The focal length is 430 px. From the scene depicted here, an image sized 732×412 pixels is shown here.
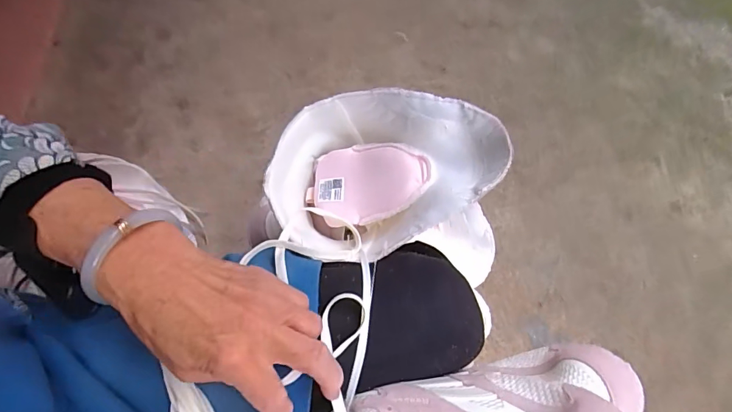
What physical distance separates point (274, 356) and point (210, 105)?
2.716 ft

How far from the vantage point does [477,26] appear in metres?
1.110

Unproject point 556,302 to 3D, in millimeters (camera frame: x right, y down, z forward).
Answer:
(329, 167, 744)

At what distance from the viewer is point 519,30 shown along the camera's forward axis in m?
1.136

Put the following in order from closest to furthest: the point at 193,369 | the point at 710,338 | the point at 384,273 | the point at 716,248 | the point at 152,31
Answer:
1. the point at 193,369
2. the point at 384,273
3. the point at 710,338
4. the point at 716,248
5. the point at 152,31

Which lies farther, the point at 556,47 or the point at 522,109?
the point at 556,47

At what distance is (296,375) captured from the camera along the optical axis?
11.47 inches

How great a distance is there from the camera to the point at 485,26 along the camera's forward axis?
1.117 meters

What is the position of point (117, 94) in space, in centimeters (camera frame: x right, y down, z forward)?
(-56.3, -25.2, 97.8)

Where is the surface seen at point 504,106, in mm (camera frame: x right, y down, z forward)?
(318, -227, 990)

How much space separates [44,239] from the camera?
25.6cm

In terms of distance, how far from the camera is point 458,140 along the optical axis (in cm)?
37.8

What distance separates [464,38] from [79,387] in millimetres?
1053

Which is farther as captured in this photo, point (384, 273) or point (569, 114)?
point (569, 114)

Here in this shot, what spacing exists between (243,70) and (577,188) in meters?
0.792

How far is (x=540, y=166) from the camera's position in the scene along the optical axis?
0.934 meters

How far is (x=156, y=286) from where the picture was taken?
0.253 meters

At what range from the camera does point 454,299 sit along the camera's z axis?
33.3 centimetres

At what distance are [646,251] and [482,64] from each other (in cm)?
52.8

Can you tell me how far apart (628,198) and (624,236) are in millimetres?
102

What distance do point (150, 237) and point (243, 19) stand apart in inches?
40.14

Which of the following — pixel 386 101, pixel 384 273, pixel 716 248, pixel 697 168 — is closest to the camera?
pixel 384 273

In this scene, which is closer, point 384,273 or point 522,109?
point 384,273
